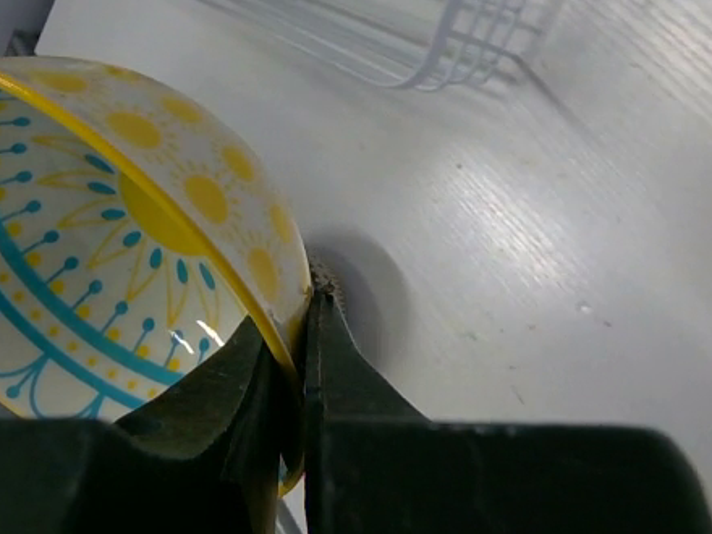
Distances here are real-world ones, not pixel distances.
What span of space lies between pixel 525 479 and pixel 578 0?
1.189 ft

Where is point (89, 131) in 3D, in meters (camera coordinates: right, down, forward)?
(-0.040, -0.020, 0.093)

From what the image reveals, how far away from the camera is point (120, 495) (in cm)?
3.7

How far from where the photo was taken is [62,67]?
0.359 ft

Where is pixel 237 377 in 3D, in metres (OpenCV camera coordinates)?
(-0.017, 0.016, 0.092)

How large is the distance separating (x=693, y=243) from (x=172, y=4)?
18.05 inches

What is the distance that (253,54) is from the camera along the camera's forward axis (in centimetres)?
49.0

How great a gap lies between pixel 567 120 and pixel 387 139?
4.65 inches

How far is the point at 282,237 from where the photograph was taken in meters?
0.125

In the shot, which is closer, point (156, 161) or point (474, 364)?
point (156, 161)

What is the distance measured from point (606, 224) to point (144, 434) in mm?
316

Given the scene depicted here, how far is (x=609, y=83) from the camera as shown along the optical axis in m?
0.336

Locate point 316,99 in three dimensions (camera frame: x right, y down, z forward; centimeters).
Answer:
(-2.9, -12.1, 45.5)

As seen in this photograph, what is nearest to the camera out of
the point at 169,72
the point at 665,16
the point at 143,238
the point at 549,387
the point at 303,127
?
the point at 143,238

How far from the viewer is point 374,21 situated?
421 mm

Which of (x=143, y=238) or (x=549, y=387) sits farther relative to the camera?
(x=549, y=387)

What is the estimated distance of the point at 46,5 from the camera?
71.8cm

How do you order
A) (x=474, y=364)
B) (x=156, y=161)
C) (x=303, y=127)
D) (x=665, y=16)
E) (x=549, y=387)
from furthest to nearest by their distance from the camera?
(x=303, y=127), (x=474, y=364), (x=549, y=387), (x=665, y=16), (x=156, y=161)

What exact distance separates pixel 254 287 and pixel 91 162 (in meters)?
0.081

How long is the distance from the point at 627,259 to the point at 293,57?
273mm

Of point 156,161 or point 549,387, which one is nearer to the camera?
point 156,161

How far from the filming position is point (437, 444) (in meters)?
0.034

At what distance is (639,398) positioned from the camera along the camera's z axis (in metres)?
0.339
